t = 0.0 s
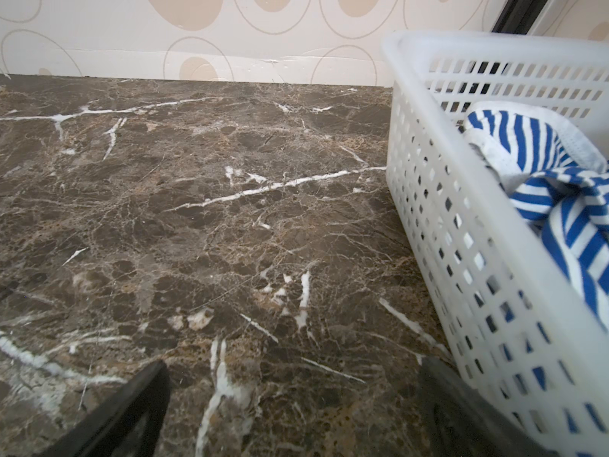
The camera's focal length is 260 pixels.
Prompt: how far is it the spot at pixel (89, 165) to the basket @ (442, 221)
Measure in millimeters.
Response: 302 mm

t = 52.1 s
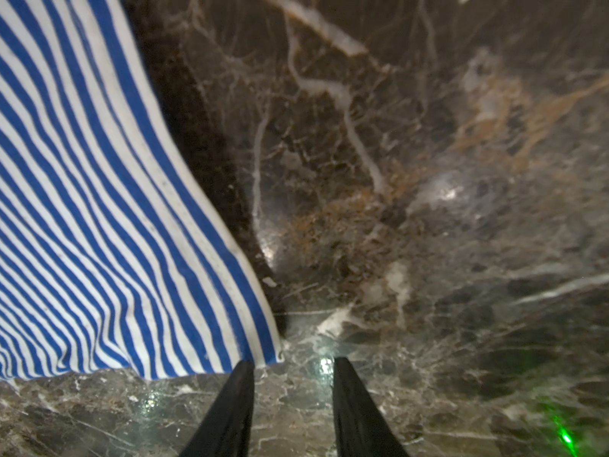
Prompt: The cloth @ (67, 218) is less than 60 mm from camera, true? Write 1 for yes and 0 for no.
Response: 0

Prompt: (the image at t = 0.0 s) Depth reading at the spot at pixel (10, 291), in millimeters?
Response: 164 mm

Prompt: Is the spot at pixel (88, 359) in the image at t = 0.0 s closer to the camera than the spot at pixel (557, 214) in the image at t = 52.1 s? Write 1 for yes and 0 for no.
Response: 0

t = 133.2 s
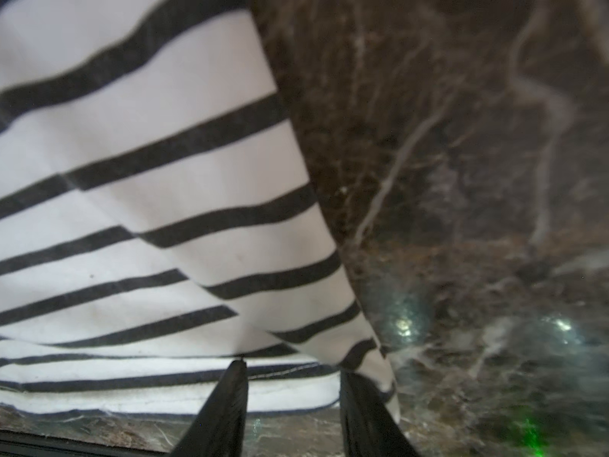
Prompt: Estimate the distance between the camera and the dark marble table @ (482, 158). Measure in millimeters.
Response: 56 mm

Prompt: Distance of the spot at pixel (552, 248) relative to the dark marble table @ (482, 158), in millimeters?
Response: 30 mm

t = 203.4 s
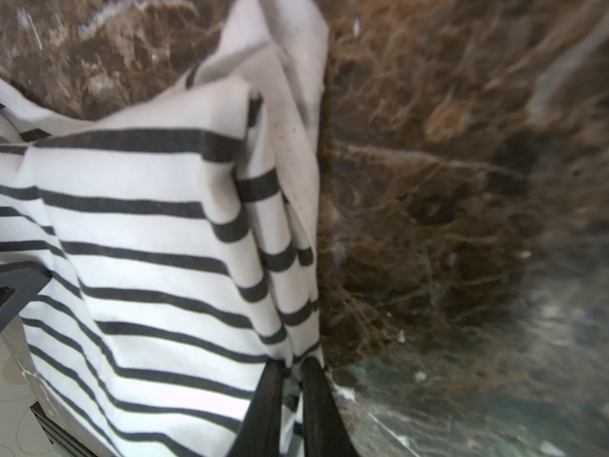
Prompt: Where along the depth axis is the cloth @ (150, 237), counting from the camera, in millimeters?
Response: 81 mm

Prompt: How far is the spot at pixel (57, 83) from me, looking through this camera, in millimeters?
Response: 109 mm

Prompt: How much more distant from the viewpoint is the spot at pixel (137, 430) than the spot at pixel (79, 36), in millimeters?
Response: 27 mm

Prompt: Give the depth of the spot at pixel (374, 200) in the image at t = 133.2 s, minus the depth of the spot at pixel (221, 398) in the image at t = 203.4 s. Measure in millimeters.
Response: -36 mm

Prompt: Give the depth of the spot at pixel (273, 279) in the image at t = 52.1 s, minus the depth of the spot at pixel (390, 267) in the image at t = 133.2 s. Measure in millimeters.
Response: 24 mm

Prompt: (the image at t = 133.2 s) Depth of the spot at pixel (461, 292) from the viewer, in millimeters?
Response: 75 mm

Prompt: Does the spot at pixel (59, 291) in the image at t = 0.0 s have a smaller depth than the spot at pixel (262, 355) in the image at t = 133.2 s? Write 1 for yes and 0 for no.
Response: 0

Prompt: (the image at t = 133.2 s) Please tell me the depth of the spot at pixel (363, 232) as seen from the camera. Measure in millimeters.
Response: 69 mm

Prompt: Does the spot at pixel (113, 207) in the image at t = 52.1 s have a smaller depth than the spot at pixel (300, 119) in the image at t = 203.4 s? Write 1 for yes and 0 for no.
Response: 0

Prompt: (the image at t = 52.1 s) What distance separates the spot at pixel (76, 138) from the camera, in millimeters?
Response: 79 mm

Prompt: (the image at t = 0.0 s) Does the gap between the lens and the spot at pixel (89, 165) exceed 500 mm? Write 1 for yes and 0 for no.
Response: 0

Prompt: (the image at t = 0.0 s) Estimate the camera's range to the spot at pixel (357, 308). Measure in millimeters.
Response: 180 mm

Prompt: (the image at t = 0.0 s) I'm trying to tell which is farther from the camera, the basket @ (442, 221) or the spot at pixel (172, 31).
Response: the spot at pixel (172, 31)

